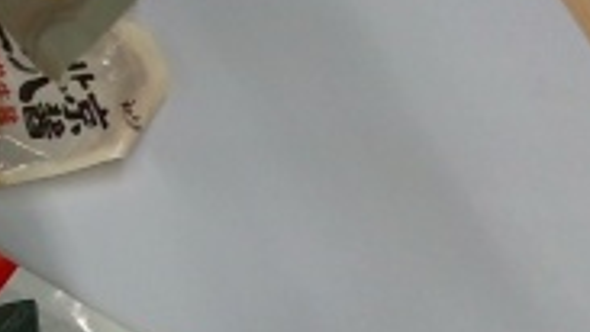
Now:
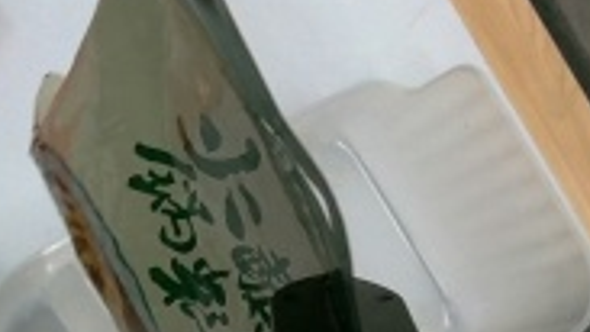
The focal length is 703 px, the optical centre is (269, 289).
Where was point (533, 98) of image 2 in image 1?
out of view
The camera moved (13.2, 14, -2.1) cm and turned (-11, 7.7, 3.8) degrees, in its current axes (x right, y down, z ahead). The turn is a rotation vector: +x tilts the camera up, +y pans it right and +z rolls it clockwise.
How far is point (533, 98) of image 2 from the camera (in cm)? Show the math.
Match in image 1: out of view, so can't triangulate
Depth ~ 47.0 cm
